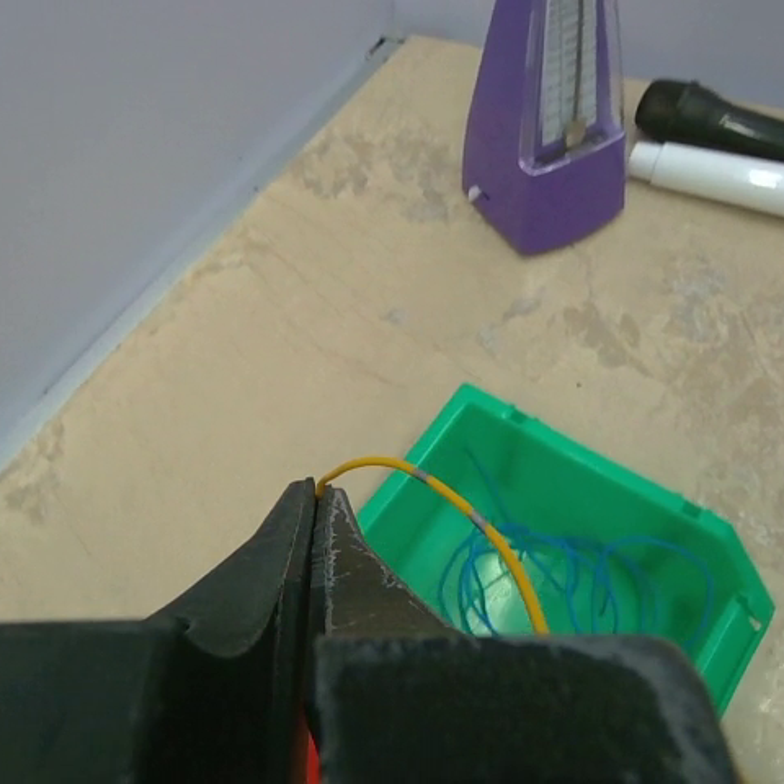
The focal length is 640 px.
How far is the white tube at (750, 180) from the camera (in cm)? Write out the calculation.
Physical size ~ 3.4 cm
Opposite edges: (744, 206), (756, 158)
Size in pixels = sqrt((756 - 744)**2 + (206 - 158)**2) = 49 px
Distance from the camera = focal length * physical size / size in pixels = 640 * 3.4 / 49 = 44.4 cm
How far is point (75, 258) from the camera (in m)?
0.48
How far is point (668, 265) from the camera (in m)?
0.46
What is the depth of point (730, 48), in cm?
53.5
